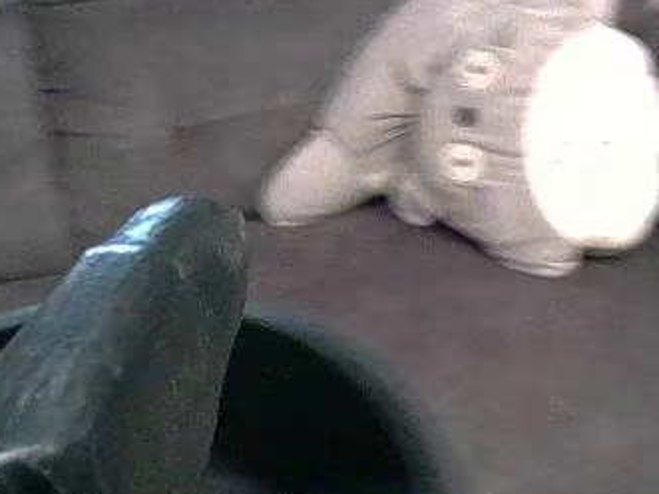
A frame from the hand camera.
Question: What depth does the camera see pixel (594,0) at?
Answer: Approx. 85.8 centimetres.

Question: Report the depth value at pixel (311,228).
Answer: Approx. 100.5 centimetres.

Question: Pixel (580,144) — depth?
Answer: Approx. 84.3 centimetres.

